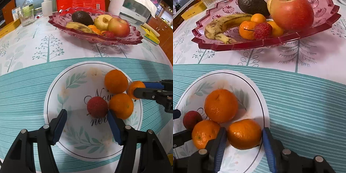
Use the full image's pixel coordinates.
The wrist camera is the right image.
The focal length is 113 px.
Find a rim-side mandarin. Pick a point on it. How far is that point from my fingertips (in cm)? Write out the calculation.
Where the fingertips would meet: at (245, 131), depth ≈ 12.9 cm
Rim-side mandarin: at (244, 134), depth ≈ 11.0 cm
Ahead = object depth - fingertip depth = 11.0 - 12.9 = -1.9 cm
Right of the fingertips ≈ 0.0 cm
Down from the fingertips ≈ -0.3 cm
Straight-line distance = sqrt(ahead^2 + right^2 + down^2) = sqrt((-1.9)^2 + 0.0^2 + (-0.3)^2) = 1.9 cm
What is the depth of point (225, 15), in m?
0.216
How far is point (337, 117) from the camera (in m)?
0.105
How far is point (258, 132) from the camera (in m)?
0.115
